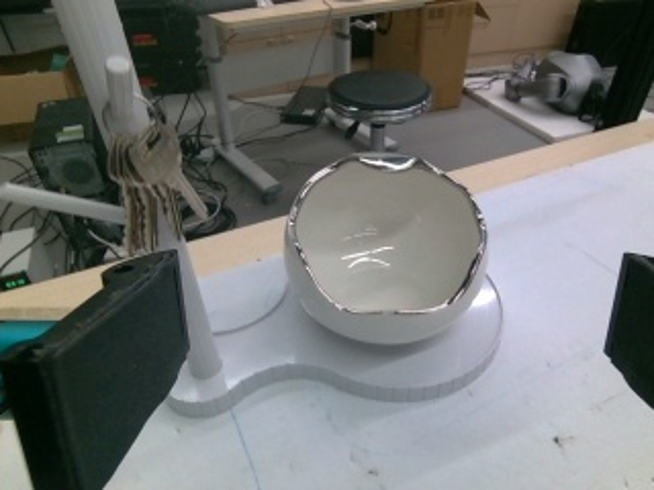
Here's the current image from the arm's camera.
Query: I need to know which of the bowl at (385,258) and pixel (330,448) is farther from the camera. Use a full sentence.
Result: Measured from the camera, the farther of the bowl at (385,258) and pixel (330,448) is the bowl at (385,258).
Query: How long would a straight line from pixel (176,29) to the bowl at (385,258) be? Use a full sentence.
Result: Measured point to point, pixel (176,29) and the bowl at (385,258) are 257.6 cm apart.
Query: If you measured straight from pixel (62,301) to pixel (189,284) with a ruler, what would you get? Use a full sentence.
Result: The Euclidean distance from pixel (62,301) to pixel (189,284) measures 20.9 cm.
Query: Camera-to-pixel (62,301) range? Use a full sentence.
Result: The range from the camera to pixel (62,301) is 39.0 cm.
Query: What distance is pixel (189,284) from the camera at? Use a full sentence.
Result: Seen from the camera, pixel (189,284) lies at a depth of 24.8 cm.
